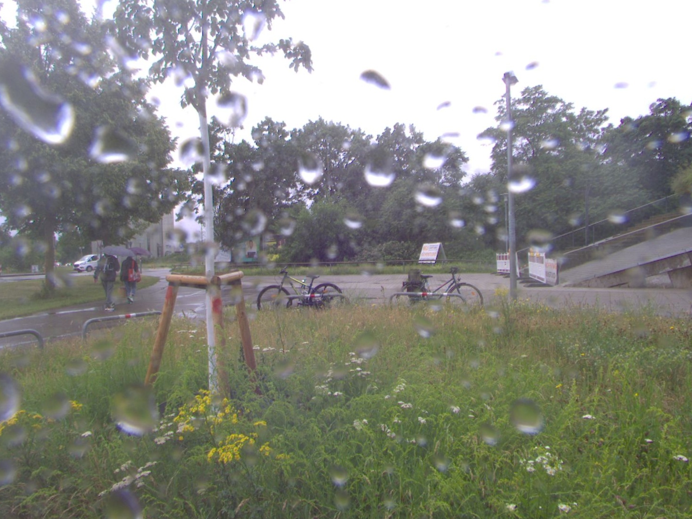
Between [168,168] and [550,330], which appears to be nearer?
[550,330]

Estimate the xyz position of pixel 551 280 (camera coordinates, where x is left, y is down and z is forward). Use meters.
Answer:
(-7.43, 0.74, 17.05)

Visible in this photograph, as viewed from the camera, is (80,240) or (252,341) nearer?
(252,341)

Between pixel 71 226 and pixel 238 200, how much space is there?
1025 inches

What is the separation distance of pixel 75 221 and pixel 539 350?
2480 centimetres

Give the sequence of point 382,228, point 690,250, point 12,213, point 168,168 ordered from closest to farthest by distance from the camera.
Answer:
1. point 690,250
2. point 12,213
3. point 168,168
4. point 382,228

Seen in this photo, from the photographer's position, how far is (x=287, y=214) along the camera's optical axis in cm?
4354

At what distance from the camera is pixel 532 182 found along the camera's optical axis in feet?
134

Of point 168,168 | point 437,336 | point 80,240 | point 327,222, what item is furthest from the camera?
point 327,222

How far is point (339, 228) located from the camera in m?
44.2

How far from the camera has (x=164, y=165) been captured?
26.2 m

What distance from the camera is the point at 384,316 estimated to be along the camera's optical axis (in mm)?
7511

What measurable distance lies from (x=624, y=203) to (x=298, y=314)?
3490cm

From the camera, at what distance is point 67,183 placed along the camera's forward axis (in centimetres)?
1472

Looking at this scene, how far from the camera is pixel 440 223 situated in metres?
41.2

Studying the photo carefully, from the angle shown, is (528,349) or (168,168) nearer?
(528,349)

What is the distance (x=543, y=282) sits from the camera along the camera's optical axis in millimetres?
16006

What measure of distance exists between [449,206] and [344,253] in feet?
34.5

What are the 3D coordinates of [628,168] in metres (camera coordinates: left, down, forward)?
(-21.33, -6.61, 35.86)

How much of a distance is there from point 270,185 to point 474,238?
72.9ft

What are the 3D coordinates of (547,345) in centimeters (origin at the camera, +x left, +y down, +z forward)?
(-245, 101, 573)

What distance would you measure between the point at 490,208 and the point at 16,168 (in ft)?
118

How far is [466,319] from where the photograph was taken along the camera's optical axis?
777cm
